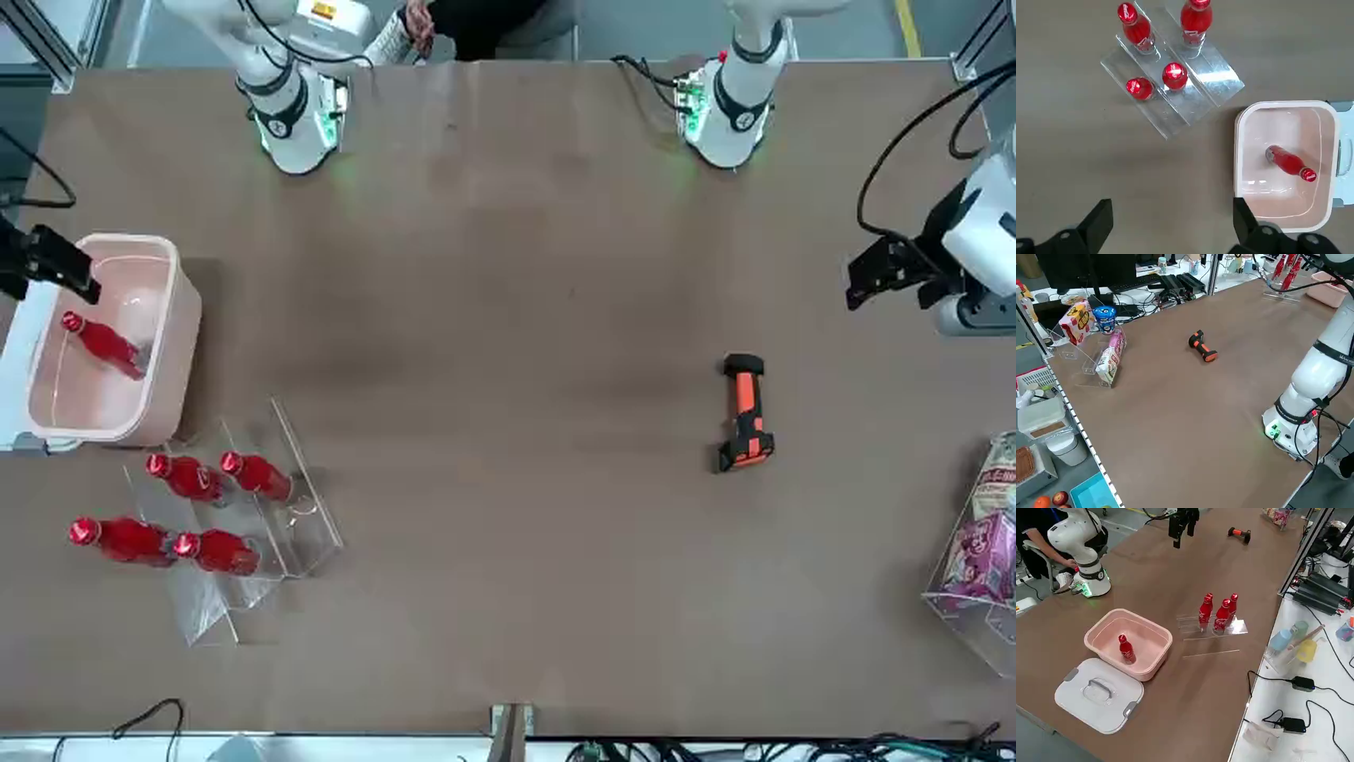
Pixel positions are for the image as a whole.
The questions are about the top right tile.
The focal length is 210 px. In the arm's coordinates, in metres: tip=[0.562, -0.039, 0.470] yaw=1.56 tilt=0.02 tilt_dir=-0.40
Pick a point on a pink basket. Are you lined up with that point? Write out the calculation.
Pink basket: pixel (1286, 104)
Spot straight below the gripper: (1184, 125)
Gap right in the picture ~ 0.234 m
Gap up in the picture ~ 0.064 m
Picture right, in the arm's axes = (cos(yaw), sin(yaw)) = (cos(1.56), sin(1.56)) = (0.011, 1.000)
Picture up, in the arm's axes = (-sin(yaw), cos(yaw)) = (-1.000, 0.011)
Move = gap right * picture right + gap up * picture up = 0.234 * (0.011, 1.000) + 0.064 * (-1.000, 0.011) = (-0.061, 0.235) m
Target = tip + move = (0.562, -0.039) + (-0.061, 0.235) = (0.501, 0.196) m
Length of the move = sqrt((-0.061)**2 + 0.235**2) = 0.243 m
Lined up (within 0.02 m)? 0.243 >= 0.02, so no
